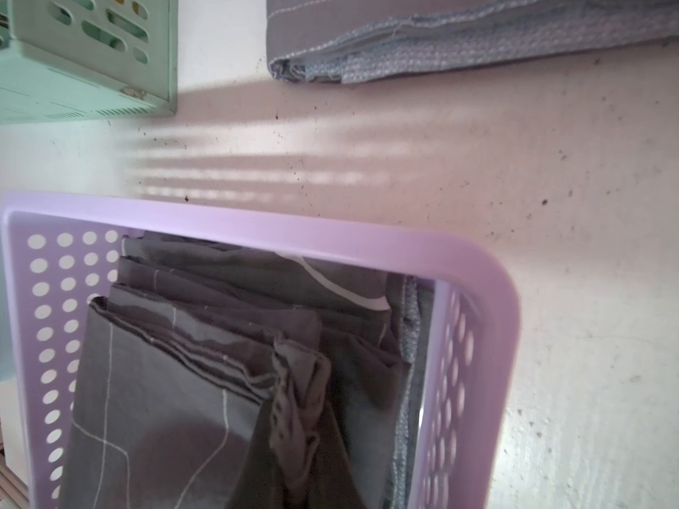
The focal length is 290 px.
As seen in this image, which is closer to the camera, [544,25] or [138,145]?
[544,25]

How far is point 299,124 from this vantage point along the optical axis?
16.8cm

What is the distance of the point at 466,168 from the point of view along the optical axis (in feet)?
0.472

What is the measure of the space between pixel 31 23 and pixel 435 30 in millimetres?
195

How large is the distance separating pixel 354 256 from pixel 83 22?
0.206 m

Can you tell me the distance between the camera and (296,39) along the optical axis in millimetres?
142

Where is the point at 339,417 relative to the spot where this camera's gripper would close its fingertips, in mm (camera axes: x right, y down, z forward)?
(11, 5, 11)

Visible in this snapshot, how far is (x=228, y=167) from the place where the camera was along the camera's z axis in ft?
0.615

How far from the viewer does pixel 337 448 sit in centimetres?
7.1

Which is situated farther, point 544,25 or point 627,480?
point 627,480

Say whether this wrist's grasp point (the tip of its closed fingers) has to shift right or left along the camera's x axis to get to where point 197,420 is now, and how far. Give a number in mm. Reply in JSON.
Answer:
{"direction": "left", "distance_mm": 48}

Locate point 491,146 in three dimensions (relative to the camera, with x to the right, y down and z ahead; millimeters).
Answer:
(68, -46, 140)

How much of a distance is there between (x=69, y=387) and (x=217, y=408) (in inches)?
6.56

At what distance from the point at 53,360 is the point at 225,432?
0.537 feet

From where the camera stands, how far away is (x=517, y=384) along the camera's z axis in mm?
148

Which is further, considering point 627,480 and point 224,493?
point 627,480

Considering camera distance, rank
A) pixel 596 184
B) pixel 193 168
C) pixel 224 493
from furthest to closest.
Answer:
pixel 193 168 → pixel 596 184 → pixel 224 493

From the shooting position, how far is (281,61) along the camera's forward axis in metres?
0.147

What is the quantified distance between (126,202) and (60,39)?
4.40 inches

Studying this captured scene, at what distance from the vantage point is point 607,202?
13.0cm

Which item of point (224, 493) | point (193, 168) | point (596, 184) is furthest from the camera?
point (193, 168)

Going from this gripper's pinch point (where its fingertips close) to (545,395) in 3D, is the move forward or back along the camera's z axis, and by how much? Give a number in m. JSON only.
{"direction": "forward", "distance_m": 0.050}

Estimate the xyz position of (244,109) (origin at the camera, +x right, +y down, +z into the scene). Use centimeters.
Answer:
(-6.3, -8.8, 17.9)

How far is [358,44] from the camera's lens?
0.437ft

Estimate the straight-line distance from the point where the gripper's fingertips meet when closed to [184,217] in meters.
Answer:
0.078

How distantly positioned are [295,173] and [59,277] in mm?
171

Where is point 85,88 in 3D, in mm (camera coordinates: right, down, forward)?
(-158, -97, 159)
